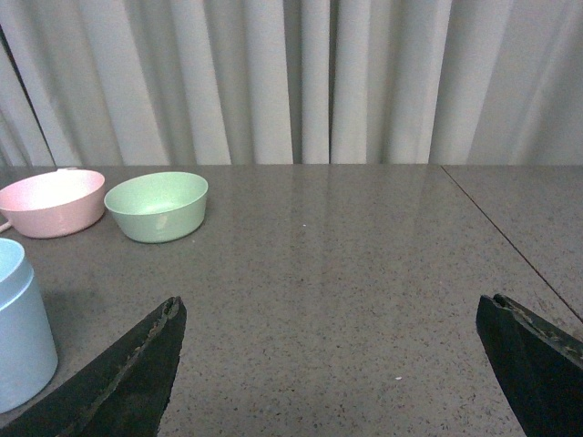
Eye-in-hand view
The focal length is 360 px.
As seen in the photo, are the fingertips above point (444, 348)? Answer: yes
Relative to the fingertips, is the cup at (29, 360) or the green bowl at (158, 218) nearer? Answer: the cup
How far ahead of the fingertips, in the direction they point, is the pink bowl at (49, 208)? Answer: roughly 27.2 cm
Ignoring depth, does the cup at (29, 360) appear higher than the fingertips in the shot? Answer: no
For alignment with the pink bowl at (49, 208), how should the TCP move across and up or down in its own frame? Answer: 27.4 cm to the left; 11.4 cm down
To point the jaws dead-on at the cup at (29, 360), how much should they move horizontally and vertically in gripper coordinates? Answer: 17.2 cm to the left; 11.7 cm down
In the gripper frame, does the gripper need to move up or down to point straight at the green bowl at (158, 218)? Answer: down
